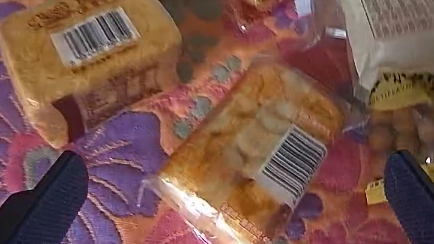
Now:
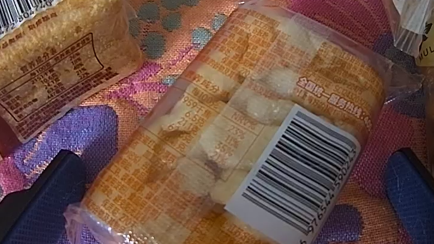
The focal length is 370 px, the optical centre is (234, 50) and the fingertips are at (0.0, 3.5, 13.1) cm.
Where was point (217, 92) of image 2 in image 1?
[246, 111]
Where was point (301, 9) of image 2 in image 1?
[291, 60]
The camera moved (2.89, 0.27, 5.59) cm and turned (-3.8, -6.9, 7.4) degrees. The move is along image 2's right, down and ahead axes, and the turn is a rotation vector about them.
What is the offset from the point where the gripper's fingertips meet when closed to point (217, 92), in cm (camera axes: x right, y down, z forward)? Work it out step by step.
Same point in image 1: (246, 111)
Lens distortion: small
Corrected for the turn = (246, 111) rotated by (3.8, 6.9, -7.4) degrees = (297, 82)
Disparity in x = 297 − 217 = 80 px
Pixels from centre = 297 − 234 = 63 px
Depth = (focal length × move right − pixels from centre × move ahead) / disparity = (370 × 2.89 − 63 × 5.59) / 80 = (1069.3 − 352.17) / 80 = 717.13 / 80 = 9.0 cm
Right of the camera = (x − centre x) × depth / focal length = (217 − 234) × 9.0 / 370 = -0.4 cm
Down from the camera = (y − centre y) × depth / focal length = (92 − 50) × 9.0 / 370 = 1.0 cm
Offset = (right, down, depth) − fingertips = (-0.4, 1.0, 9.0) − (0.0, 3.5, 13.1) = (-0.4, -2.5, -4.1) cm
Would the fingertips close on that exact spot? no
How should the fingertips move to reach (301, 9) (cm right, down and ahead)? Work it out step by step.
Same point in image 1: (291, 60)
Lens distortion: small
Corrected for the turn = (291, 60) rotated by (3.8, 6.9, -7.4) degrees = (337, 25)
Disparity in x = 337 − 301 = 36 px
Pixels from centre = 337 − 234 = 103 px
Depth = (focal length × move right − pixels from centre × move ahead) / disparity = (370 × 2.89 − 103 × 5.59) / 36 = (1069.3 − 575.77) / 36 = 493.53 / 36 = 13.7 cm
Right of the camera = (x − centre x) × depth / focal length = (301 − 234) × 13.7 / 370 = 2.5 cm
Down from the camera = (y − centre y) × depth / focal length = (9 − 50) × 13.7 / 370 = -1.5 cm
Offset = (right, down, depth) − fingertips = (2.5, -1.5, 13.7) − (0.0, 3.5, 13.1) = (2.5, -5.0, 0.6) cm
Would the fingertips close on that exact spot? no
